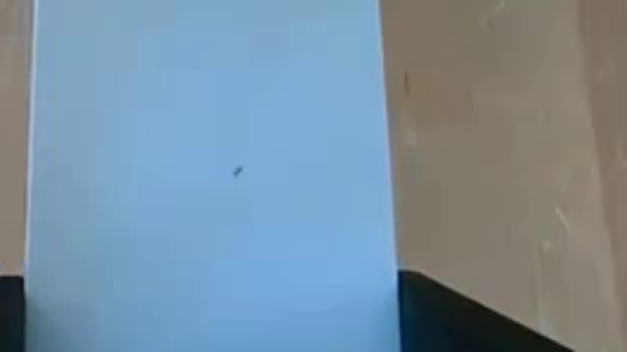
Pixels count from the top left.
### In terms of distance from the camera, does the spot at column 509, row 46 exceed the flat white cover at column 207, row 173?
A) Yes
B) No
A

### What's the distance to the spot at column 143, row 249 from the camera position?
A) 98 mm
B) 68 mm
A

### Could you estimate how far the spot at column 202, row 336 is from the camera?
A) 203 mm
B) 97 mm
B

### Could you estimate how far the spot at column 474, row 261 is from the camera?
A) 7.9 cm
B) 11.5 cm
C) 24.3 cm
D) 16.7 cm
D

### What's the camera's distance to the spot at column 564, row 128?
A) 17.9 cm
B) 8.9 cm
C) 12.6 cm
A

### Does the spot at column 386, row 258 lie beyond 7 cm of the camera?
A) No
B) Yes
B

